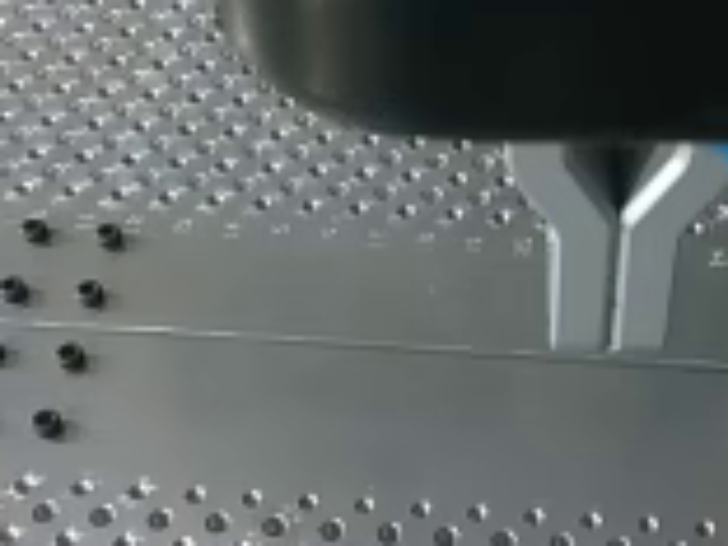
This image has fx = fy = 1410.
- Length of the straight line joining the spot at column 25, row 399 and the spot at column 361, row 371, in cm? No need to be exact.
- 12 cm
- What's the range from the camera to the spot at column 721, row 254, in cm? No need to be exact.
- 57 cm
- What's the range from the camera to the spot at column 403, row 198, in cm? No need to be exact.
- 60 cm
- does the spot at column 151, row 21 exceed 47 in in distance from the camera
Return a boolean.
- False
